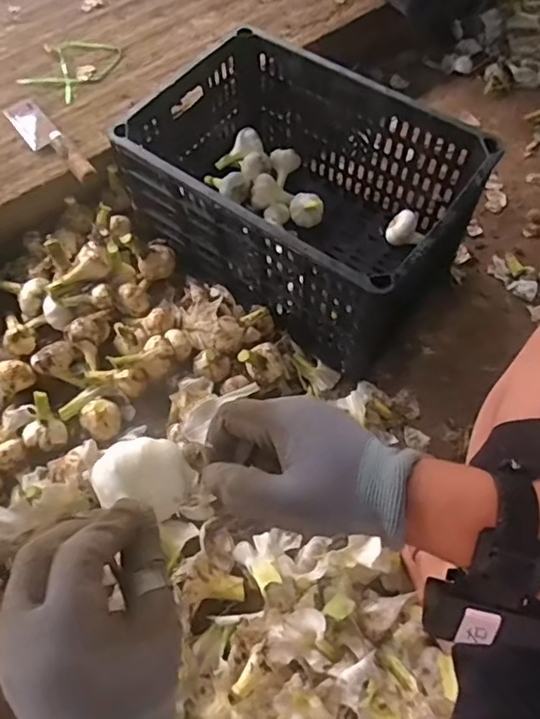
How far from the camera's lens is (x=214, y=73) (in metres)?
0.853

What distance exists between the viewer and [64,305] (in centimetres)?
84.1

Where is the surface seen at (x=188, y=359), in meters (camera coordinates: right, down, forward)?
(-0.120, 0.001, 0.827)

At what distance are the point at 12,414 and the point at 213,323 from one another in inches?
12.18

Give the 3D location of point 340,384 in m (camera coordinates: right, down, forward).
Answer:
(0.104, 0.037, 0.819)

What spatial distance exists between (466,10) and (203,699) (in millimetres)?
1301

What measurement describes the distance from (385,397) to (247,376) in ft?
0.663

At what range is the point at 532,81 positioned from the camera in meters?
1.122

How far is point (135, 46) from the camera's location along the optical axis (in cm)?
100.8

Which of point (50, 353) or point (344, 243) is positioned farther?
point (344, 243)

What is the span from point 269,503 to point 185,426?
9.7cm

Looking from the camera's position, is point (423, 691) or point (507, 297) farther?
point (507, 297)

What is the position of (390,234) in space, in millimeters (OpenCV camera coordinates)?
(191, -198, 882)

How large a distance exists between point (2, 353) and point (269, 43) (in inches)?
24.28

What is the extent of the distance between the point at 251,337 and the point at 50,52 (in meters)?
0.666

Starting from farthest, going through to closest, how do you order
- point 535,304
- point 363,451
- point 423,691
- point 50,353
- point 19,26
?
1. point 19,26
2. point 535,304
3. point 50,353
4. point 423,691
5. point 363,451

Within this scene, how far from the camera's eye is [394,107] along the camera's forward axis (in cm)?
77.1

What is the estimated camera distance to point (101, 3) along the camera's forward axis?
3.531ft

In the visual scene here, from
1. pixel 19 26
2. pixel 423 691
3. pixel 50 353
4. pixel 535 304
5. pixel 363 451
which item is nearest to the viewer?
pixel 363 451

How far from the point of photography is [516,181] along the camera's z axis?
0.995 m

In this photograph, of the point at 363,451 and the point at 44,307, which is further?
the point at 44,307

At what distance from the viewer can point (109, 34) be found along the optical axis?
1.029 meters

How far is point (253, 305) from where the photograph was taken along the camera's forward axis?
33.07 inches
